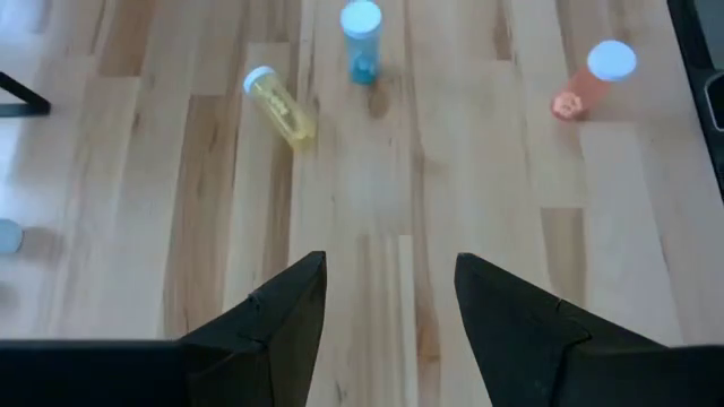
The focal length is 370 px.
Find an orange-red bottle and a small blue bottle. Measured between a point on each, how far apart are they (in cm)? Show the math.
Orange-red bottle: pixel (609, 68), depth ≈ 22.6 cm
Small blue bottle: pixel (360, 18), depth ≈ 23.8 cm
Offset across the image ≈ 15.9 cm
Depth offset = 23.8 - 22.6 = 1.2 cm
Distance = √(offset across the image² + depth offset²) = √(15.9² + 1.2²) = 15.9 cm
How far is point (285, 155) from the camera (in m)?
0.275
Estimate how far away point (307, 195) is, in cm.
26.7
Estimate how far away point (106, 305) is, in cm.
24.7
